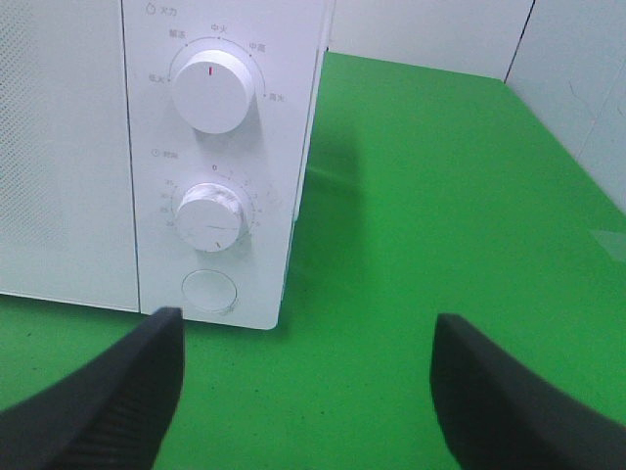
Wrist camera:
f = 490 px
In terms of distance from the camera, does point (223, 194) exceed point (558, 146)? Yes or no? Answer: no
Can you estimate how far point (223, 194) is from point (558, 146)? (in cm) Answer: Just about 64.4 centimetres.
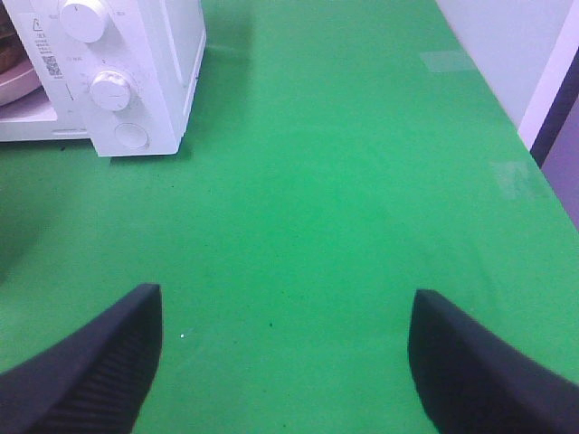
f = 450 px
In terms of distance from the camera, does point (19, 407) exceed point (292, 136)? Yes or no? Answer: no
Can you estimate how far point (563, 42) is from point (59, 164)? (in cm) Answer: Just about 58.5 centimetres.
